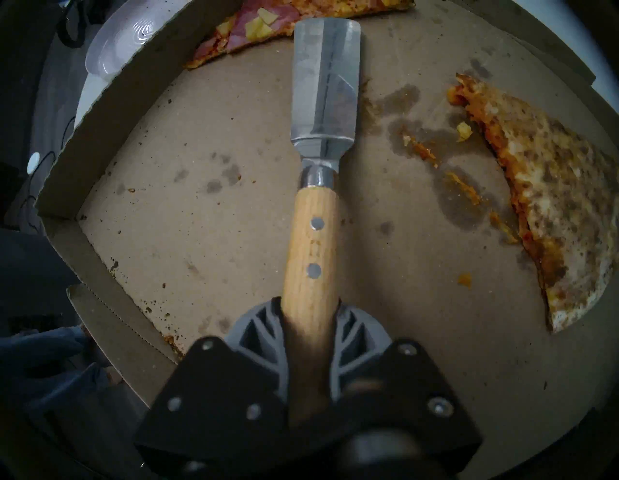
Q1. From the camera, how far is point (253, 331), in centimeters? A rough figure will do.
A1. roughly 9 cm

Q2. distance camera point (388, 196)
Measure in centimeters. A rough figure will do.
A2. roughly 16 cm

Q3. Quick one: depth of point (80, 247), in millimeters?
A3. roughly 178 mm

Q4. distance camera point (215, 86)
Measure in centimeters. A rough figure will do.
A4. roughly 19 cm

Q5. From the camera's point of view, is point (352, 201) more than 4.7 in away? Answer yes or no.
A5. yes

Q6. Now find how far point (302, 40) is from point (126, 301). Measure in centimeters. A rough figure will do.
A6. roughly 24 cm

